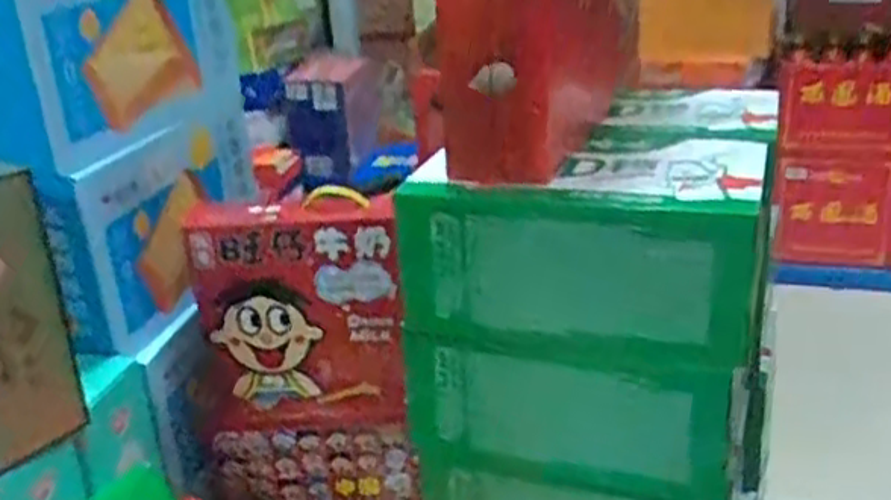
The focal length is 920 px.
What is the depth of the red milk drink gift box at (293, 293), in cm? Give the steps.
Edges: (322, 187), (322, 428)
True size ≈ 32.7 cm
Apparent size = 428 - 187 = 241 px
Distance from the camera = focal length × true size / apparent size = 920 × 32.7 / 241 = 124.8 cm
